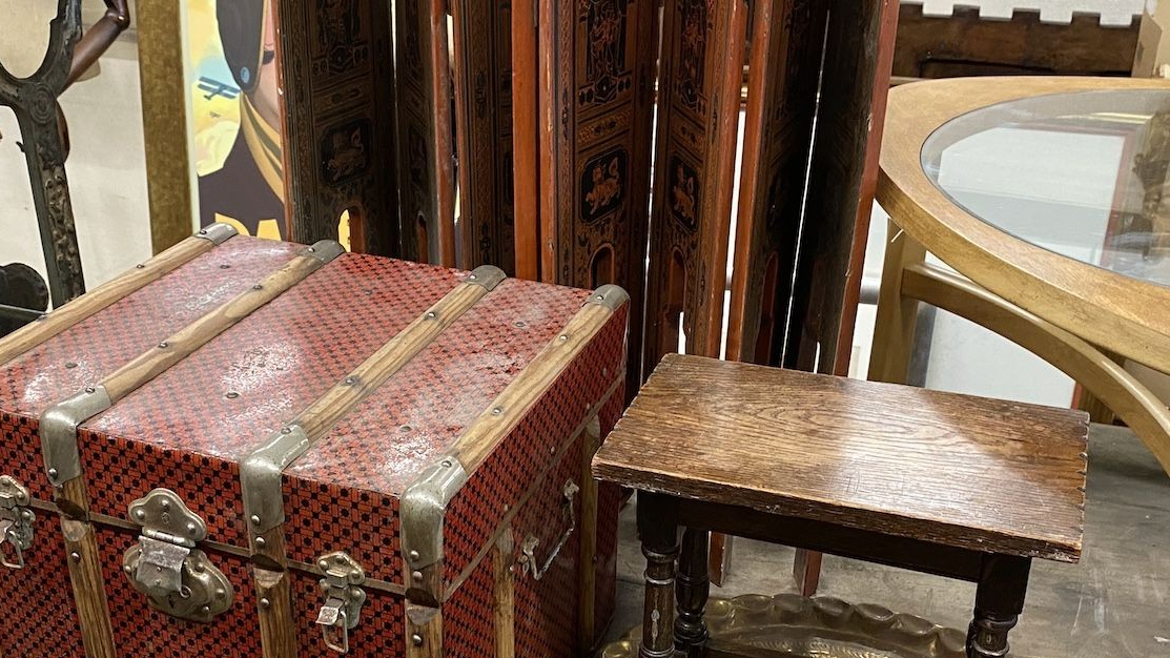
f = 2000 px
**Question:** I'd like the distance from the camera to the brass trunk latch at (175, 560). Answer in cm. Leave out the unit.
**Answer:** 182.6

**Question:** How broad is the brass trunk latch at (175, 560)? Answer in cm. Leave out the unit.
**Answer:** 8.4

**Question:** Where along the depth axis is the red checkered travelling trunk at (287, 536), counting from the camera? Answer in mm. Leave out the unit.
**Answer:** 1782

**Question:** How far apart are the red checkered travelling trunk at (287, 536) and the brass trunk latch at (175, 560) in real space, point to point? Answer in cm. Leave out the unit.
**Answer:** 11.8

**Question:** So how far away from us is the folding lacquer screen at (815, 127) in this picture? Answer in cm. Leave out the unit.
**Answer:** 231.1

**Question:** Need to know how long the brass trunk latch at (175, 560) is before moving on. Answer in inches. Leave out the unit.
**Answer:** 5.0

